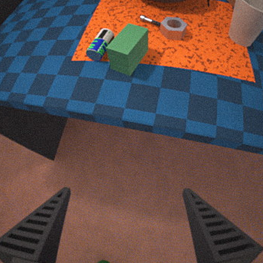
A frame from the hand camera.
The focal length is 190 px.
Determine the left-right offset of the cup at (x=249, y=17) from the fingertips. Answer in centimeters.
18.4 cm right.
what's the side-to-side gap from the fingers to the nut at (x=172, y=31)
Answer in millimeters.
71 mm right.
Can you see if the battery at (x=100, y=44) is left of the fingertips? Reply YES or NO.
YES.
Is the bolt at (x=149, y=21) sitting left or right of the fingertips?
Right.
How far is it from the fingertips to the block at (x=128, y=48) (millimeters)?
174 mm.
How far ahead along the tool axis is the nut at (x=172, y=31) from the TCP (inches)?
8.4 in.
